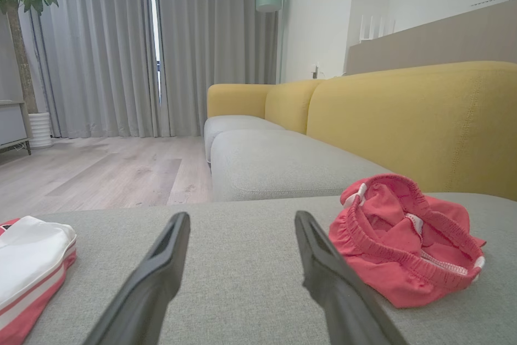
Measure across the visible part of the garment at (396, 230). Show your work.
True size ~ 16.3 cm
Opposite edges: (345, 190), (466, 286)
Size in pixels = sqrt((466 - 345)**2 + (286 - 190)**2) = 154 px
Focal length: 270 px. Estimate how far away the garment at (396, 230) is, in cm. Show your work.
Depth = focal length * true size / size in pixels = 270 * 16.3 / 154 = 28.6 cm
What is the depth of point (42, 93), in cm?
320.3
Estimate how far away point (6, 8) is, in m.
2.362
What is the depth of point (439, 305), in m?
0.257
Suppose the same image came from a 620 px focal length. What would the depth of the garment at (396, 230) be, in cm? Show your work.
Depth = focal length * true size / size in pixels = 620 * 16.3 / 154 = 65.6 cm
